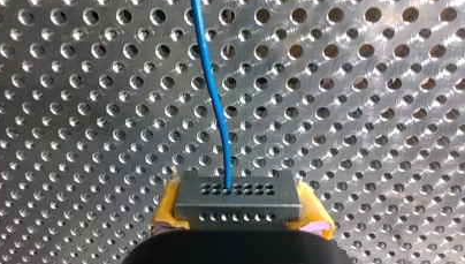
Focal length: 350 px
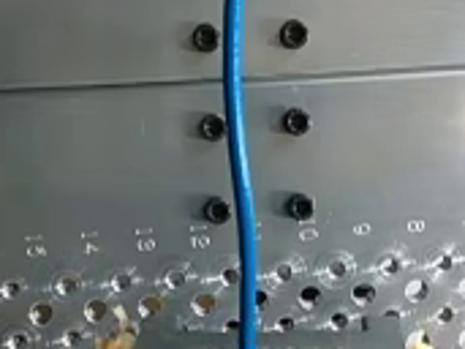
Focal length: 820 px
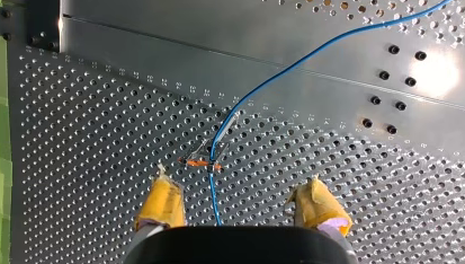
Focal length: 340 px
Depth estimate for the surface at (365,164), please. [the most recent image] ~44.3 cm.
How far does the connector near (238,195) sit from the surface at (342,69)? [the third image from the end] ~12.5 cm.
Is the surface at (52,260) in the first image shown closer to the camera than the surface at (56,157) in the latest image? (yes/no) Yes.
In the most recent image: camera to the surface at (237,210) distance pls ~49.5 cm.
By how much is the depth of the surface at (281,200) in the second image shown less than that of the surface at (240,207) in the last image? 19.4 cm.
